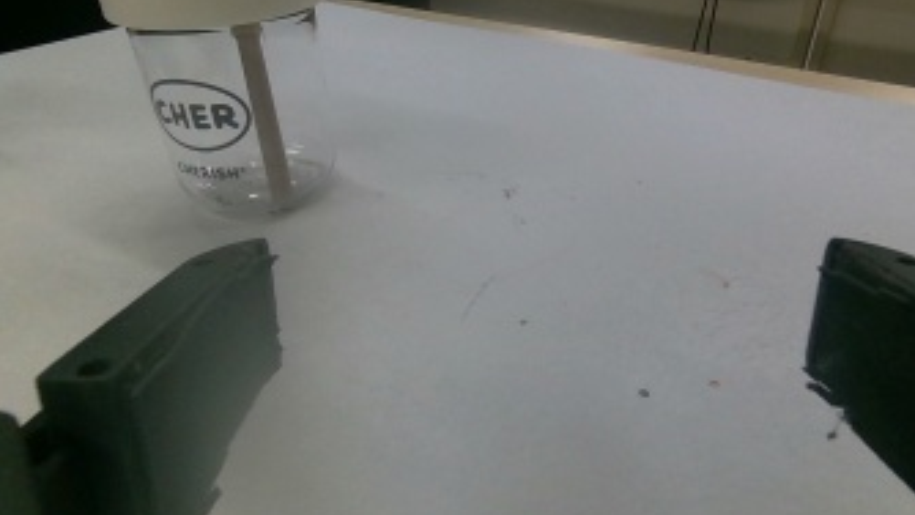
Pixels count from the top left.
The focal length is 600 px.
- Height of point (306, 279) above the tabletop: 0.000m
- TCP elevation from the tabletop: 0.070m
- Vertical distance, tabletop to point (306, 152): 0.023m
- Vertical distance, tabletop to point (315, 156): 0.019m
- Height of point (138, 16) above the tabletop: 0.089m
